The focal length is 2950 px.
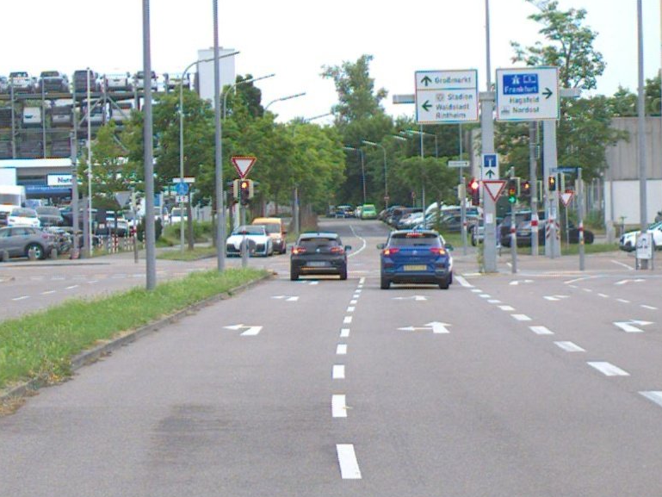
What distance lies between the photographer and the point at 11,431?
21.8 meters

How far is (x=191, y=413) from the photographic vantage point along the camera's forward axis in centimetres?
2375

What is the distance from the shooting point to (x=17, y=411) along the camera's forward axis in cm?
2371

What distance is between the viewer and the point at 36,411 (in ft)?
77.9

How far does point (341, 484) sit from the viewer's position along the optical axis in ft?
57.5
